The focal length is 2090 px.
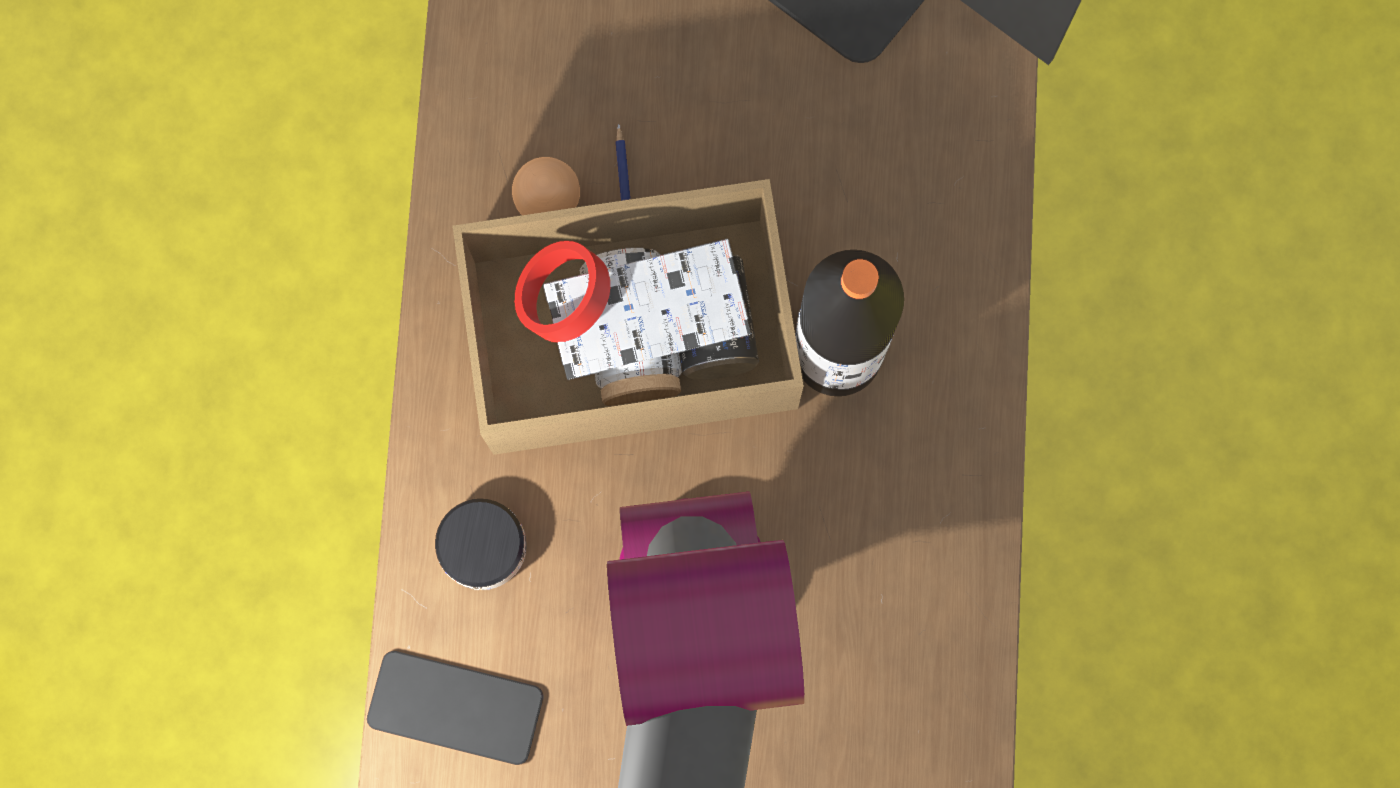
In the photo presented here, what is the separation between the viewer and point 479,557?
6.511 ft

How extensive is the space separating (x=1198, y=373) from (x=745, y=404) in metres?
1.184

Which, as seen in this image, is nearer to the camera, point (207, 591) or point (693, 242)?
point (693, 242)

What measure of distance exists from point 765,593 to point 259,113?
6.270 feet

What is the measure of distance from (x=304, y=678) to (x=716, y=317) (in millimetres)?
1179

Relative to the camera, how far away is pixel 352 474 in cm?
293.5

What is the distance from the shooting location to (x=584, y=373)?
6.404 ft

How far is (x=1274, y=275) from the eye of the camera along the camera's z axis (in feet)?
9.789

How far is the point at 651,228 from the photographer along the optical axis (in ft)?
6.705

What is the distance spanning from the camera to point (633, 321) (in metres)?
1.953

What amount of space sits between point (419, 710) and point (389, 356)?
3.469 ft

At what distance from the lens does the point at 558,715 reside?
1.992 meters

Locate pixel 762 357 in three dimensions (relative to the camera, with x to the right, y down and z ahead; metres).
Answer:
(0.061, -0.036, 2.052)

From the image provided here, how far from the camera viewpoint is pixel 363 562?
291.2cm

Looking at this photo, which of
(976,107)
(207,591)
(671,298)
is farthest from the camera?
(207,591)

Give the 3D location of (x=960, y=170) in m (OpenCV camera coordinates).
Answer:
(0.260, -0.223, 2.089)

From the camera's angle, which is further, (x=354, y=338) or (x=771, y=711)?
(x=354, y=338)
